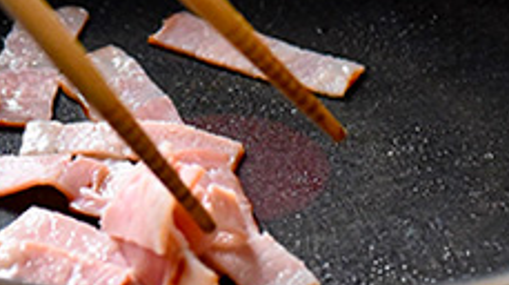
The overall length of the bacon slice at 118,148 works out to 49 millimetres.
